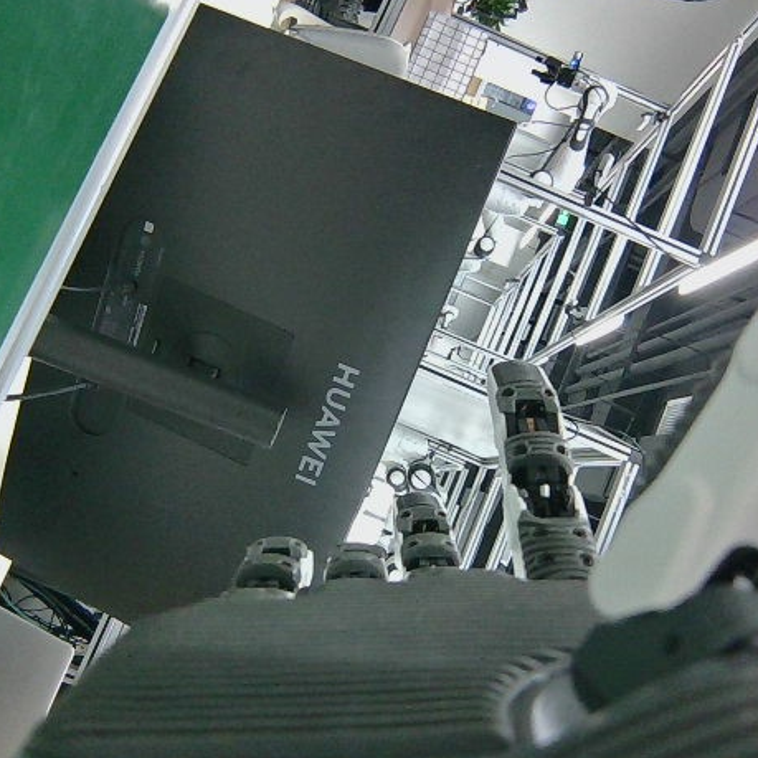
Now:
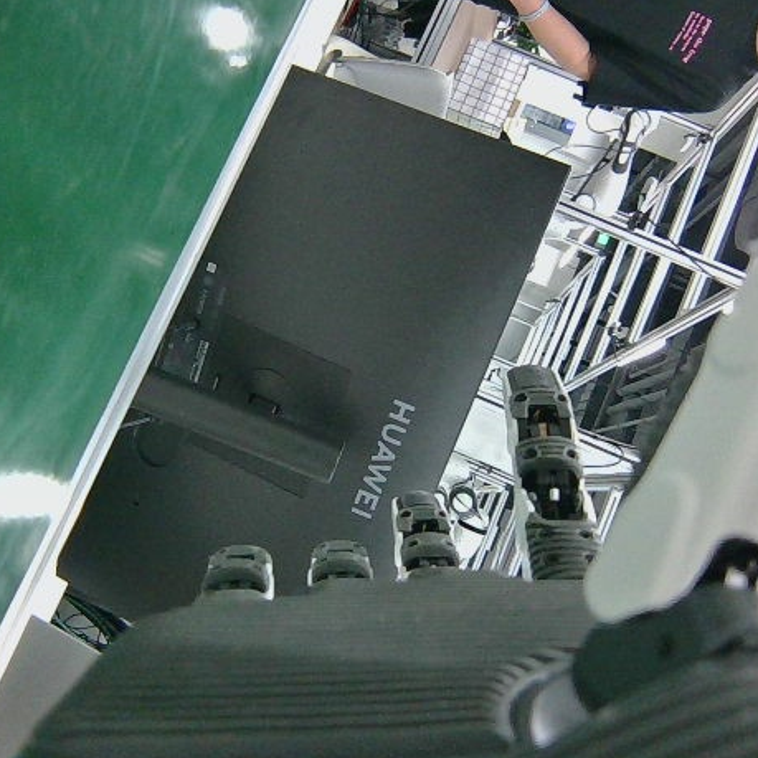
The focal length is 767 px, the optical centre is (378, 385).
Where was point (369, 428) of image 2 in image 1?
[312, 393]
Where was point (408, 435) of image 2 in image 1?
[353, 400]
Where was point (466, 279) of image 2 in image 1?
[412, 240]
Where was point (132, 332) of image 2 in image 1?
[27, 265]
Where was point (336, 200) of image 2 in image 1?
[277, 157]
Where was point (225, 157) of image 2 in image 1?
[131, 79]
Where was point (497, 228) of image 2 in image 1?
[443, 187]
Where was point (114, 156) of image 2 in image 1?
out of view
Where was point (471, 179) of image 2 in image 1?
[416, 136]
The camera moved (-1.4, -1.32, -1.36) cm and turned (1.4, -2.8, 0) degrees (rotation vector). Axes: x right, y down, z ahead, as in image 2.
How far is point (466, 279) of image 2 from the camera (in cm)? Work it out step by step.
Match in image 1: (412, 240)
Lens distortion: small
With the camera's turn undone = (412, 240) rotated by (-1.4, 2.8, 0) degrees = (449, 259)
Parallax in y = 259 − 279 = -20 px
Pixels from centre = 259 − 385 = -126 px
Depth = (focal length × move down − pixels from centre × move ahead) ÷ parallax = (767 × (-1.32) − (-126) × (-1.36)) ÷ (-20) = (-1012.44 − 171.36) ÷ (-20) = -1183.8 ÷ (-20) = 59.2 cm
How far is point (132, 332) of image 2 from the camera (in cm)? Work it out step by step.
Match in image 1: (27, 265)
Lens distortion: small
With the camera's turn undone = (27, 265) rotated by (-1.4, 2.8, 0) degrees = (72, 286)
Parallax in x = 72 − 132 = -60 px
Pixels from centre = 72 − 378 = -306 px
Depth = (focal length × move right − pixels from centre × move ahead) ÷ parallax = (767 × (-1.4) − (-306) × (-1.36)) ÷ (-60) = (-1073.8 − 416.16) ÷ (-60) = -1489.96 ÷ (-60) = 24.8 cm
